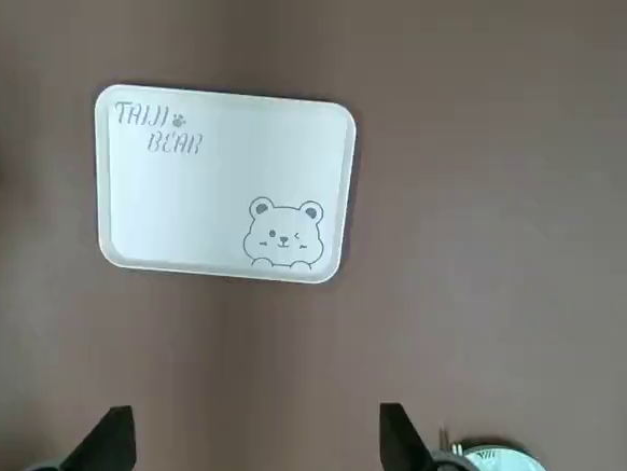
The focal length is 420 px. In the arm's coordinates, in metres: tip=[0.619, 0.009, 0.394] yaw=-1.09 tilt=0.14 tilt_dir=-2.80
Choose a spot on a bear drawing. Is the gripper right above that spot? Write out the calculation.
Bear drawing: pixel (283, 237)
Where the gripper would land: (283, 227)
Error right in the picture ≈ 0.001 m
Error up in the picture ≈ -0.014 m
Picture right, in the arm's axes = (cos(yaw), sin(yaw)) = (cos(-1.09), sin(-1.09)) = (0.462, -0.887)
Picture up, in the arm's axes = (-sin(yaw), cos(yaw)) = (0.887, 0.462)
Move = error right · picture right + error up · picture up = 0.001 · (0.462, -0.887) + (-0.014) · (0.887, 0.462) = (-0.012, -0.007) m
Target = tip + move = (0.619, 0.009) + (-0.012, -0.007) = (0.607, 0.002) m
Distance to move = √((-0.012)² + (-0.007)²) = 0.014 m
Lined up (within 0.02 m)? 0.014 < 0.02, so yes
